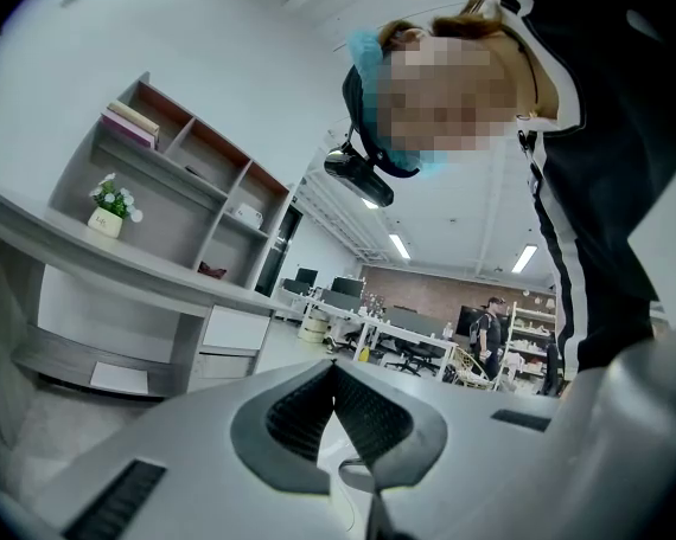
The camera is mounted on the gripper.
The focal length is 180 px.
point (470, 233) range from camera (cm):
312.4
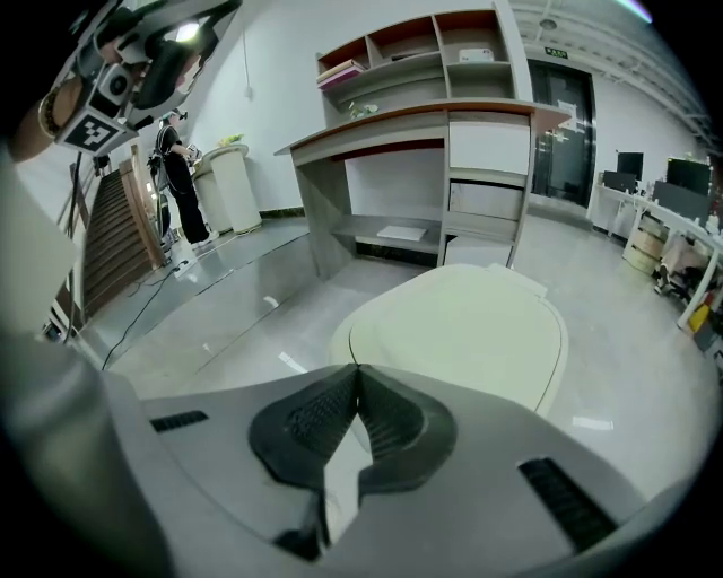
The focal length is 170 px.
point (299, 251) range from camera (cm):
90.8
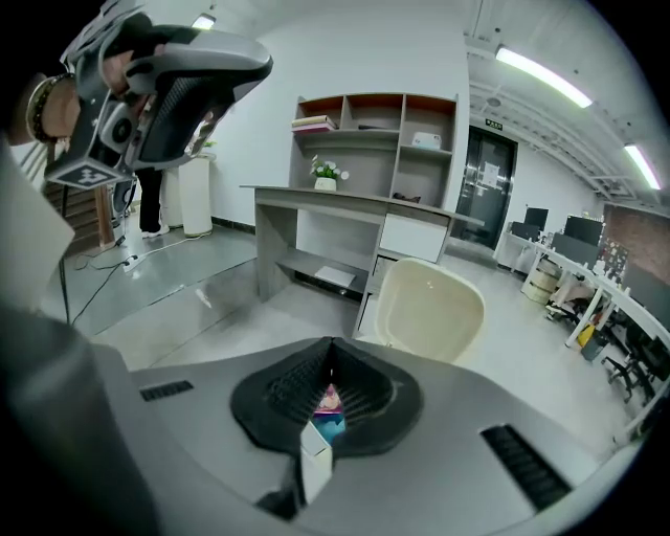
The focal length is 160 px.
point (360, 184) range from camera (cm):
87.6
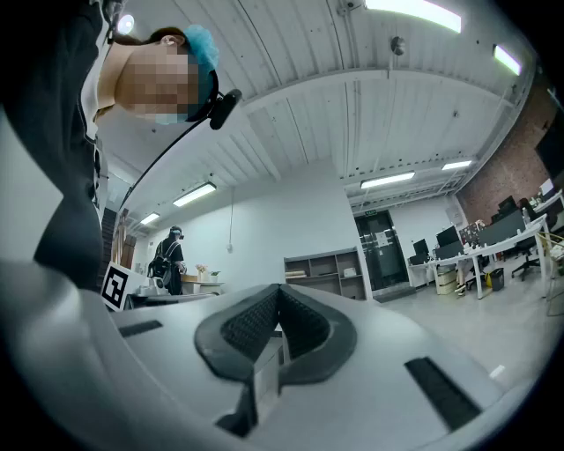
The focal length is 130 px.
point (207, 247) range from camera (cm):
234.0
